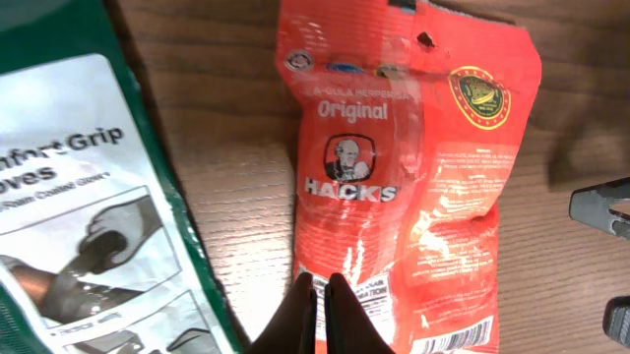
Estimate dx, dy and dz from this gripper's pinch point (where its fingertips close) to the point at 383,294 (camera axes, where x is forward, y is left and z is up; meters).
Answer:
(0.029, -0.027, -0.012)

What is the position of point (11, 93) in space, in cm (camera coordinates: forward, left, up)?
(10.2, 9.9, 2.7)

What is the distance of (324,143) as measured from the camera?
108 millimetres

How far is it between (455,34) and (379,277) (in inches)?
3.93

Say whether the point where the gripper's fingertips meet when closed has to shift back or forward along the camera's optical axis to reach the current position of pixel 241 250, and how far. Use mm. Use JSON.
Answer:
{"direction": "forward", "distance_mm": 49}

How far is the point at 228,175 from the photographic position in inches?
5.36

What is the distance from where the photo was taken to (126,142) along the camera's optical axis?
11.4 centimetres

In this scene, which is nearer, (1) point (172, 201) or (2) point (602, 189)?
(1) point (172, 201)

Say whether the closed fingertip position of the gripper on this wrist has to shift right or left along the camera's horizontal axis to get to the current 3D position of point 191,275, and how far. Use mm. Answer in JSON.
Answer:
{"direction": "left", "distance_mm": 51}

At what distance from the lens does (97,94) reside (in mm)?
108

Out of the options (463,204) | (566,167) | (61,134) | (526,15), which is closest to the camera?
(61,134)

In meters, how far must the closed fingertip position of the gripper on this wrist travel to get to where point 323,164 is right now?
0.041

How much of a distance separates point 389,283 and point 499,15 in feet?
0.432

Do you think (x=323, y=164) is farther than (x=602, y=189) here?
No

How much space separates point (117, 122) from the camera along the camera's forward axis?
4.39 inches

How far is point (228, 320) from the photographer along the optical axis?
0.144m

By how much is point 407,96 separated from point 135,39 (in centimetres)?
10.2

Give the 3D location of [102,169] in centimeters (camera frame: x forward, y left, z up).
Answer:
(11.2, 7.6, 0.3)

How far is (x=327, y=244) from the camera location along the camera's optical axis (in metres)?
0.115

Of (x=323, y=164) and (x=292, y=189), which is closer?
(x=323, y=164)

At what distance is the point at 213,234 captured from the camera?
0.140 m

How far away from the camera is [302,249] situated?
121 millimetres

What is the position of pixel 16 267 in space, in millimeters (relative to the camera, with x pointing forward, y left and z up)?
(109, 104, -31)

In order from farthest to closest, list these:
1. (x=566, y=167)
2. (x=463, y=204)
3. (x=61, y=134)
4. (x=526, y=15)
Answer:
(x=566, y=167)
(x=526, y=15)
(x=463, y=204)
(x=61, y=134)

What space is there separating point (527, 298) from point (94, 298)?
218mm

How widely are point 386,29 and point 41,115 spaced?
0.121 m

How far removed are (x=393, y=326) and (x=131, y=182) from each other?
11.5cm
